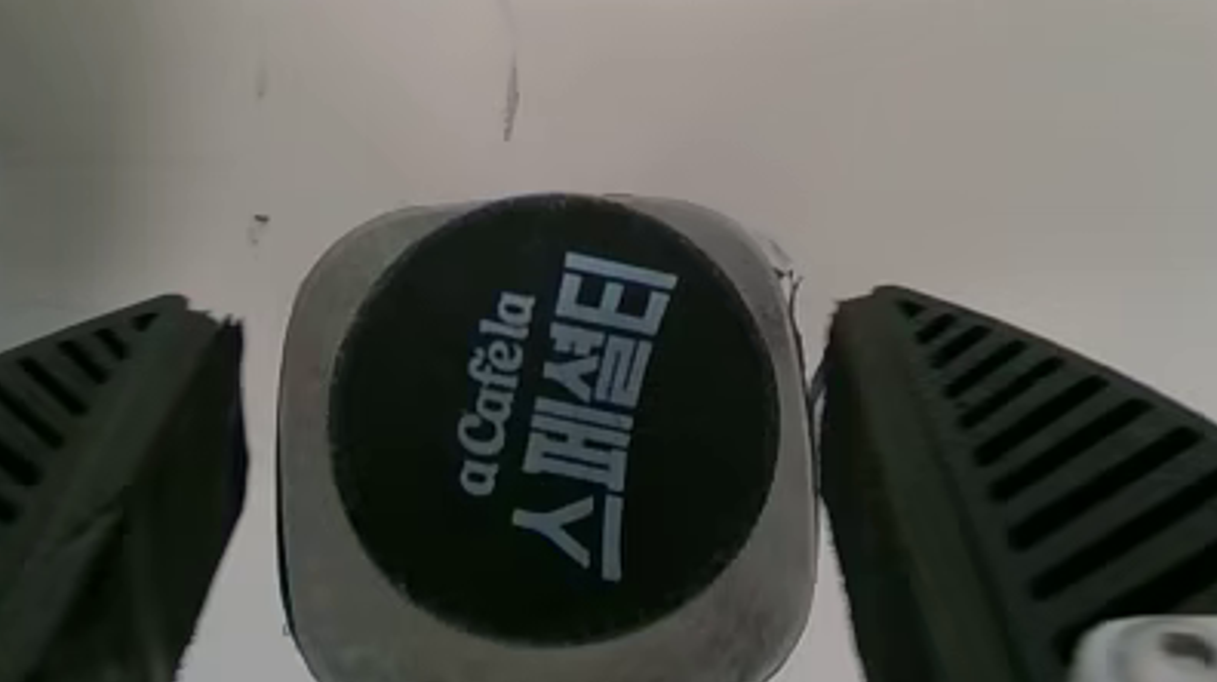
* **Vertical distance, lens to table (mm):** 270
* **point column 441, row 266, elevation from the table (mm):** 167
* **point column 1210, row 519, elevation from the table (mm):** 188
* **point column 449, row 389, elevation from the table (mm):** 168
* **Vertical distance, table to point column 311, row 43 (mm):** 0
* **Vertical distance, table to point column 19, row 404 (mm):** 166
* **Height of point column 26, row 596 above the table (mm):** 183
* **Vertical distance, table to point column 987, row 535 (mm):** 185
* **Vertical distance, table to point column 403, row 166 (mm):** 0
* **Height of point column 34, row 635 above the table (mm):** 186
